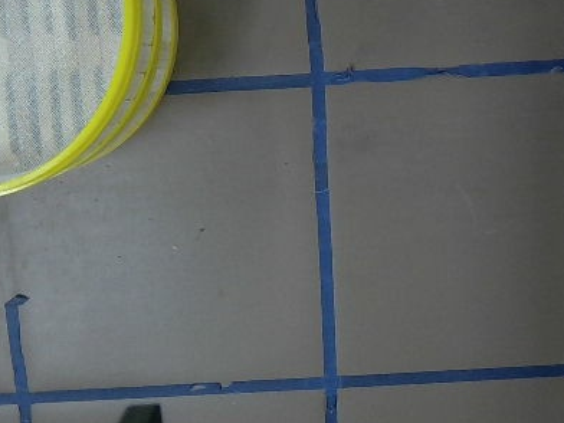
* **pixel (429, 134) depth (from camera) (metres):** 0.493
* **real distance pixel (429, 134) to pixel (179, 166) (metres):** 0.189
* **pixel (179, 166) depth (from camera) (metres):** 0.505
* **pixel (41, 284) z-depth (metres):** 0.529
